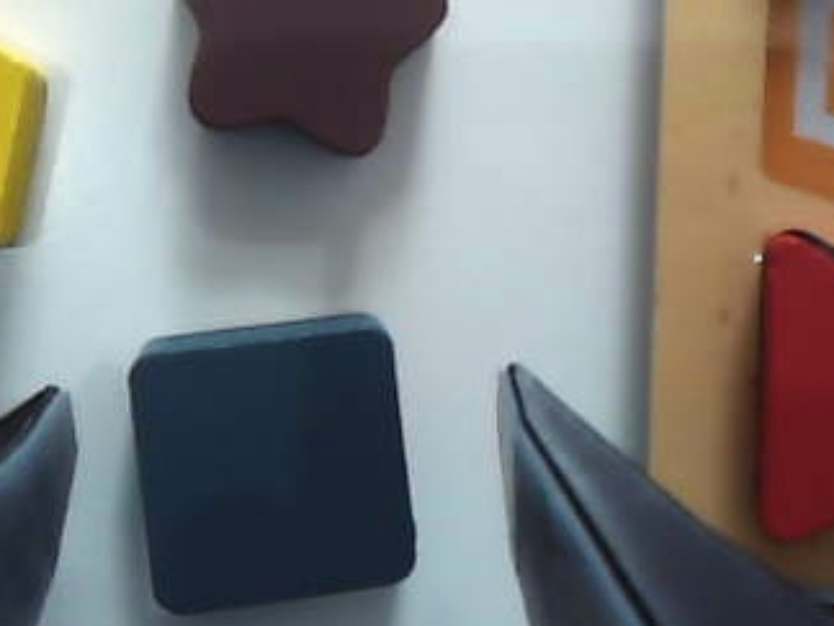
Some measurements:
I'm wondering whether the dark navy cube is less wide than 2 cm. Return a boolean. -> false
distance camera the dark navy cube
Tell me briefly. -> The dark navy cube appears at a camera distance of 14 cm.
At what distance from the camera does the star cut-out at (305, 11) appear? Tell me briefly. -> The star cut-out at (305, 11) appears at a camera distance of 14 cm.
